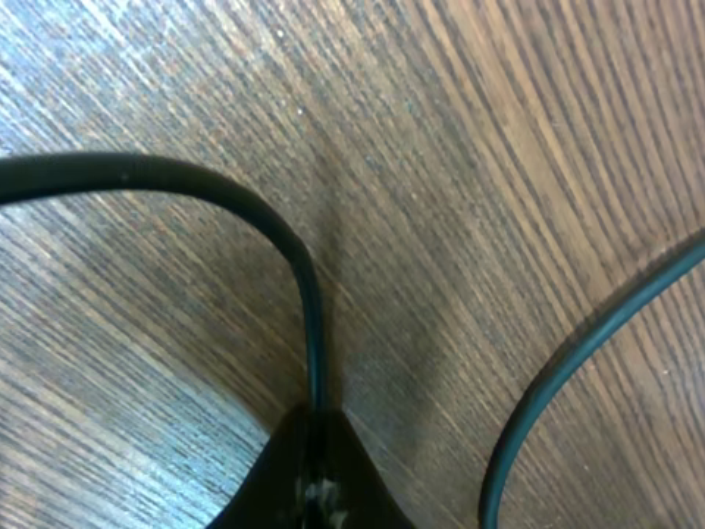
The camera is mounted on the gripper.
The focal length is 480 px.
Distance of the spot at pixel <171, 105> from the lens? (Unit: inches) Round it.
Its depth is about 3 inches.
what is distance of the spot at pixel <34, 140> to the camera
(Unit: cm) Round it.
Approximately 6 centimeters.
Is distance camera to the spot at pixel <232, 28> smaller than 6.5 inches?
yes
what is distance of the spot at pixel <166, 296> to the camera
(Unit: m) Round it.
Close to 0.08 meters.
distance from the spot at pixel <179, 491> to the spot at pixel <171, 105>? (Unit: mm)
My estimate is 74 millimeters.
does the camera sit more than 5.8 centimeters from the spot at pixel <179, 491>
yes
